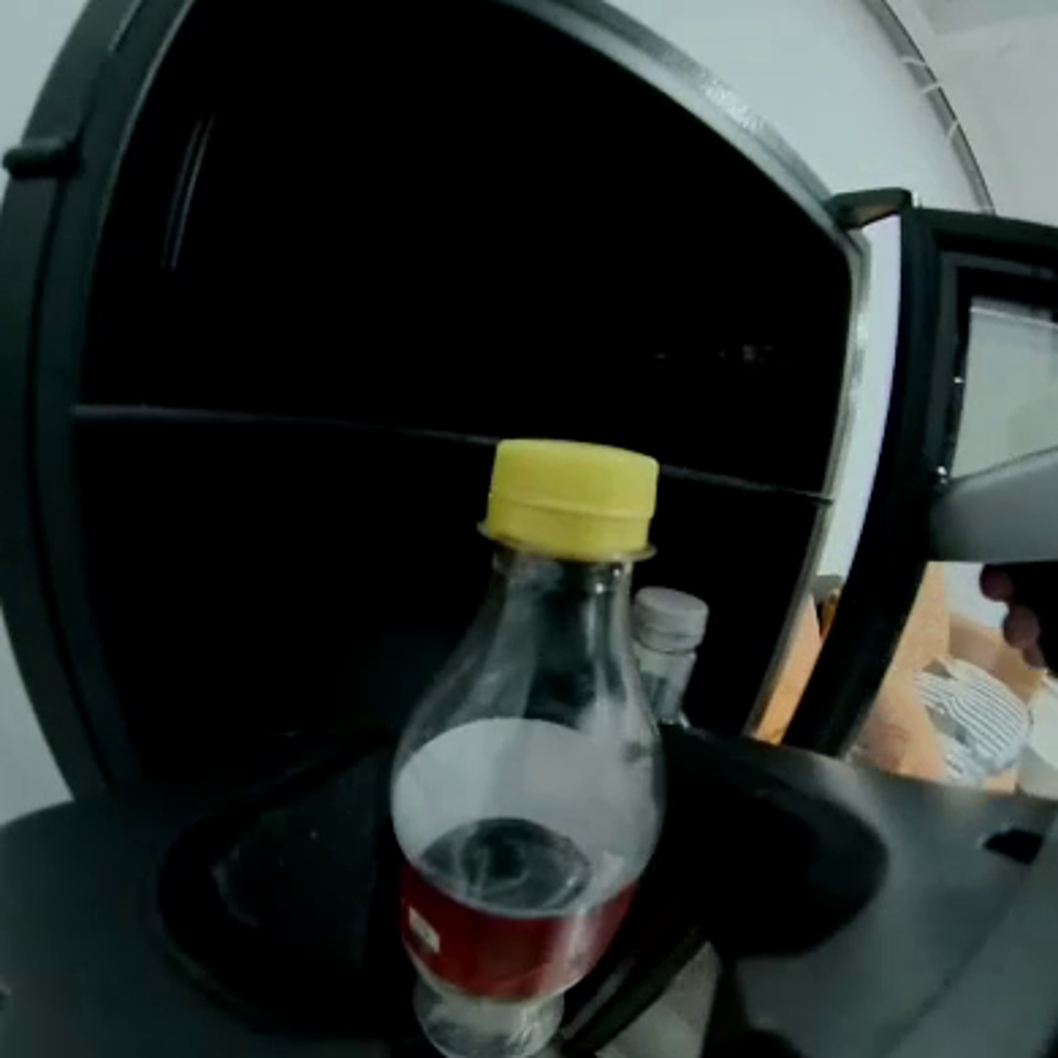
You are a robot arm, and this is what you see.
Operator: How long is the yellow cap from one end to the other?
Robot: 2.7 cm
Operator: What's the actual width across the yellow cap?
Robot: 1.8 cm
Operator: depth of the yellow cap
Robot: 6.2 cm
Operator: Can you estimate how far the bottle seen at column 524, row 782 is from the yellow cap seen at column 560, row 497?
Robot: 4.7 cm
